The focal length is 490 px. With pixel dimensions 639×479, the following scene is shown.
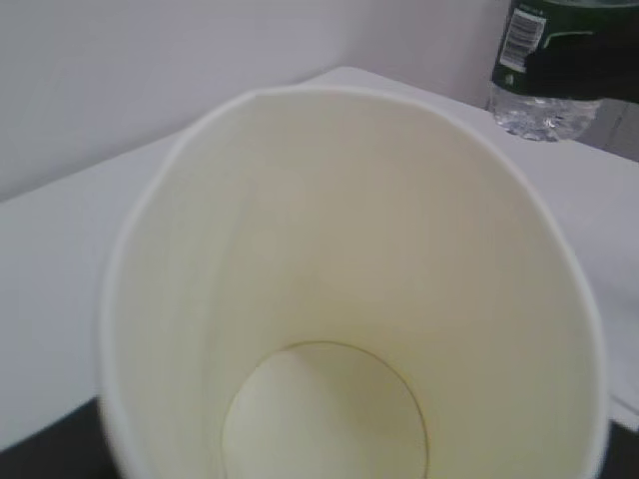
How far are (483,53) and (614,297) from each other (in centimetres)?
108.6

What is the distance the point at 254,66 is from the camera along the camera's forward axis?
72.0 cm

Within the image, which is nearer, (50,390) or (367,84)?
(50,390)

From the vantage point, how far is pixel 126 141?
1.996 feet

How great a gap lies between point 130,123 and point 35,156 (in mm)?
116

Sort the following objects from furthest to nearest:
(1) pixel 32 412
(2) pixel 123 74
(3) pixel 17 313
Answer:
(2) pixel 123 74
(3) pixel 17 313
(1) pixel 32 412

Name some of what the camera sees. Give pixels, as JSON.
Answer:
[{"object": "cup", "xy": [338, 299]}]

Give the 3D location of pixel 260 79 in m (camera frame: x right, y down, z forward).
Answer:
(-0.091, -0.217, 0.742)

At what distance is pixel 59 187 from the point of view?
0.534m

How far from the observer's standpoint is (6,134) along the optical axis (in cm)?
48.6

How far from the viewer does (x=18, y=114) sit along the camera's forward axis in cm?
48.6

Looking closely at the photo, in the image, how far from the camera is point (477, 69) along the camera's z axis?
1384 millimetres

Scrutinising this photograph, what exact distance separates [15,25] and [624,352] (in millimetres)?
593

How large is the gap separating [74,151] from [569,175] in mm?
590

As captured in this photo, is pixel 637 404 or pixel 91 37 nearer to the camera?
pixel 637 404

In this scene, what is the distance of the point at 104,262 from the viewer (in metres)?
0.446

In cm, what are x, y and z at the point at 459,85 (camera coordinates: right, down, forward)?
(38.1, -37.6, 134.7)

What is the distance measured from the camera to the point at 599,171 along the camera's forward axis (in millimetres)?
627
